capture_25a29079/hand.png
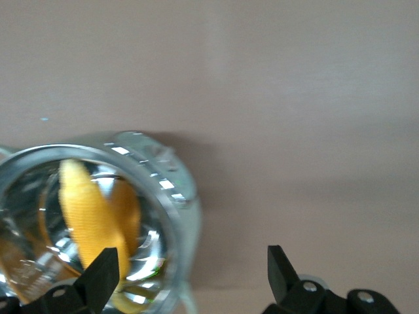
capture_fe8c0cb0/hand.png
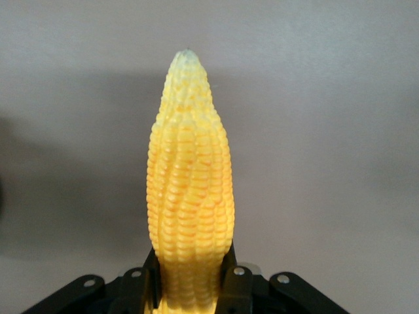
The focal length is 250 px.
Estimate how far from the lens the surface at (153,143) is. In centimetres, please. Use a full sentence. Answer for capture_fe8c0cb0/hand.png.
The surface at (153,143) has a depth from the camera of 11.8 cm.
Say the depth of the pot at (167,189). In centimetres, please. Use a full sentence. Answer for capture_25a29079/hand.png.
Relative to the camera, the pot at (167,189) sits at a depth of 25.3 cm.
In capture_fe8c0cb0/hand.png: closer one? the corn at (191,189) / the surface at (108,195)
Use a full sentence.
Between the corn at (191,189) and the surface at (108,195), the one more in the foreground is the corn at (191,189).
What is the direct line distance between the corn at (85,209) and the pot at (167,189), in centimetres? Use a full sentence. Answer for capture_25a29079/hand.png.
distance from the corn at (85,209) to the pot at (167,189) is roughly 8.5 cm
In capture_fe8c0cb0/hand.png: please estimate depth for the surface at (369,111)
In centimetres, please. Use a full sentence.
Relative to the camera, the surface at (369,111) sits at a depth of 28.6 cm.
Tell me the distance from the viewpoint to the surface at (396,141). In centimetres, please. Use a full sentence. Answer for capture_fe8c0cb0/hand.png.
Seen from the camera, the surface at (396,141) lies at a depth of 29.5 cm.
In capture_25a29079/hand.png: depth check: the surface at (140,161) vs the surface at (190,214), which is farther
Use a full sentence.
Of the surface at (140,161) and the surface at (190,214), the more remote from the camera is the surface at (190,214).
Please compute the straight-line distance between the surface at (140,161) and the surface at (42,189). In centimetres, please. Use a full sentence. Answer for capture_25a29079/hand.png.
The surface at (140,161) and the surface at (42,189) are 15.6 cm apart.
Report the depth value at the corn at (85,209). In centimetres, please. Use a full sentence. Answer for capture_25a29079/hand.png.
The range from the camera to the corn at (85,209) is 25.4 cm.
